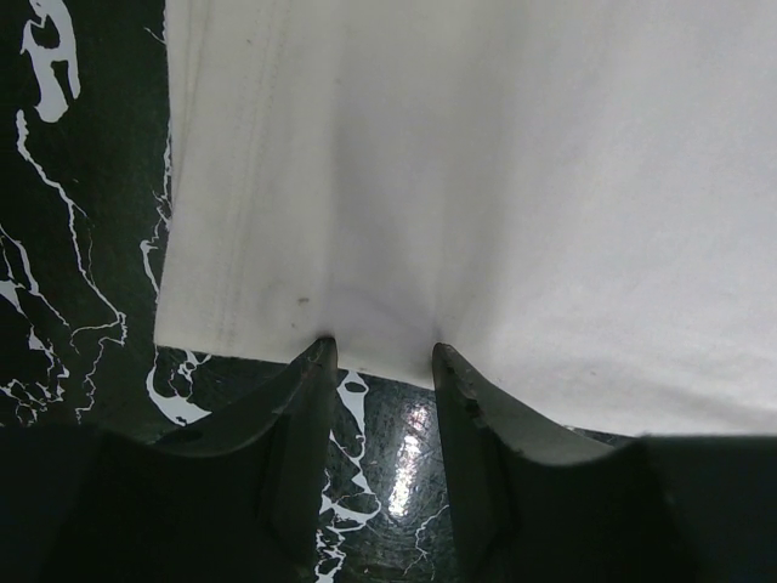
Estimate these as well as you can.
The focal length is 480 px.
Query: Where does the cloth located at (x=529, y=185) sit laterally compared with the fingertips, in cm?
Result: right: 4.0 centimetres
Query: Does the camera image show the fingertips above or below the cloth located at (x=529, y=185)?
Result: below
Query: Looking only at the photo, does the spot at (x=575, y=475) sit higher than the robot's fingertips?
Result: no
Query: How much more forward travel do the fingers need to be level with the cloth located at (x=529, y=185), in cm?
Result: 2.5 centimetres
